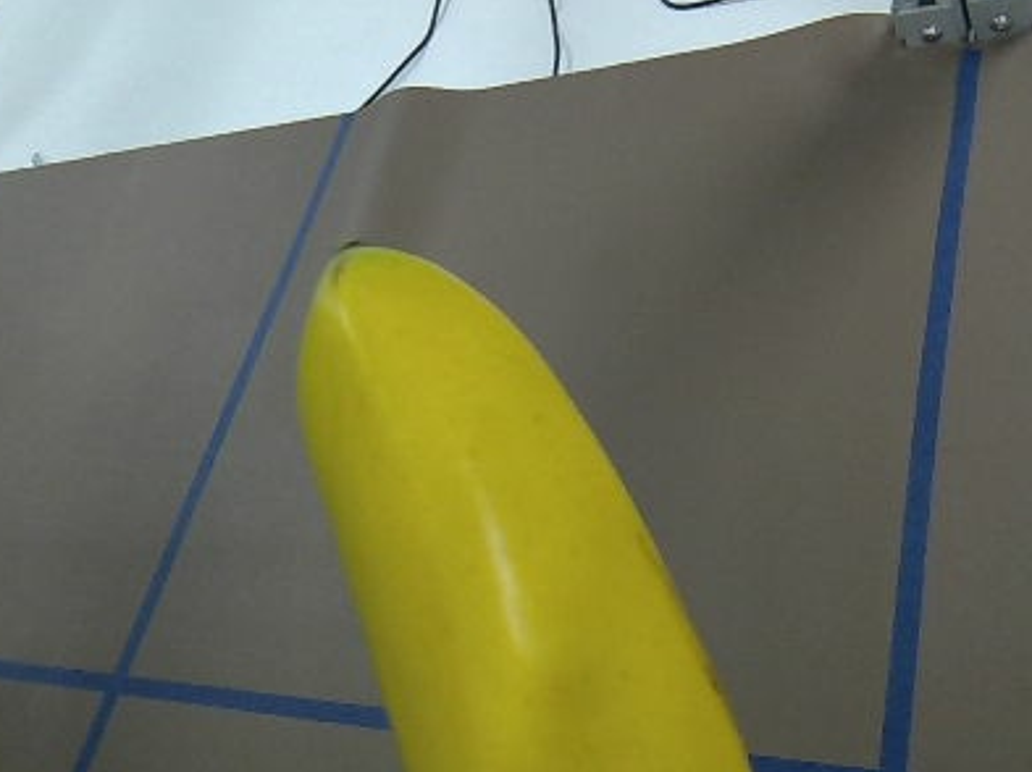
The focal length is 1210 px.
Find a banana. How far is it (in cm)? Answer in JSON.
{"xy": [576, 757], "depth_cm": 14.0}
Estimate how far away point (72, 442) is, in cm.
75.9
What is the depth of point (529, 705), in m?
0.143
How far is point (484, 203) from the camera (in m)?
0.701
